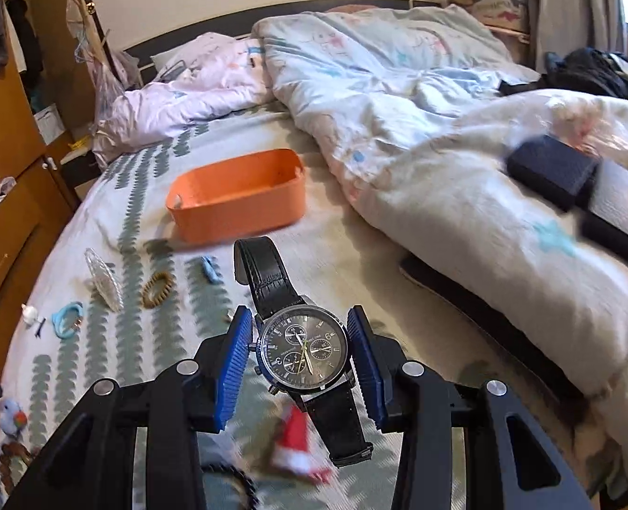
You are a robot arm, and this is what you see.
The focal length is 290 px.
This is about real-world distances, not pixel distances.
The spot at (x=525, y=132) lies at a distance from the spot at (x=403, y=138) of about 7.6 inches.
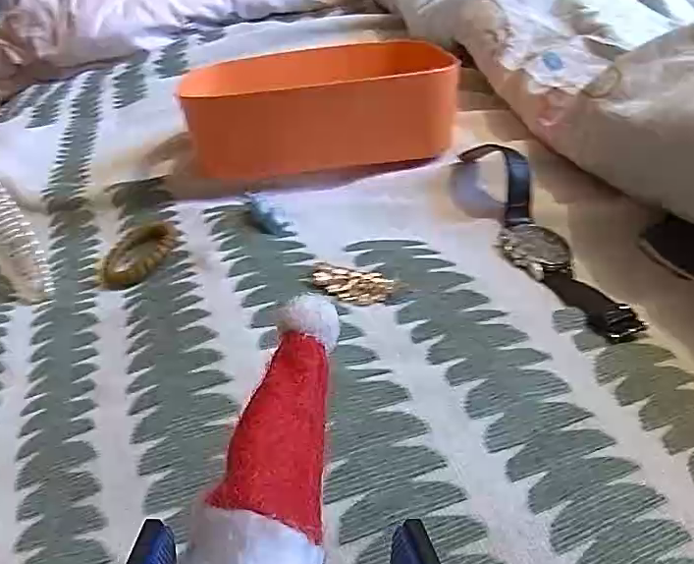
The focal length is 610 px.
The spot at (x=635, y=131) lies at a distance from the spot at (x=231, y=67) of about 13.3 inches.
